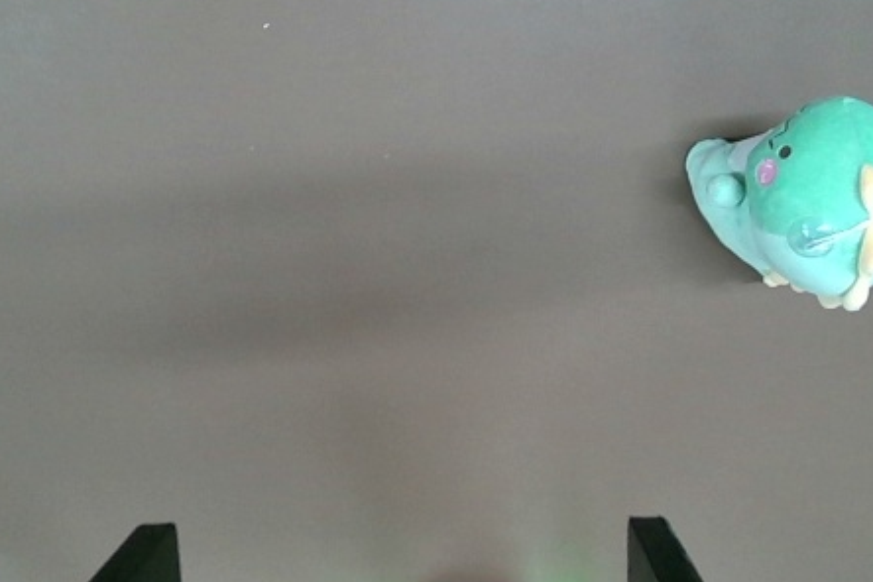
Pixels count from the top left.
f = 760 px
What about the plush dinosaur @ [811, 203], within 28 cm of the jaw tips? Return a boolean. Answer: false
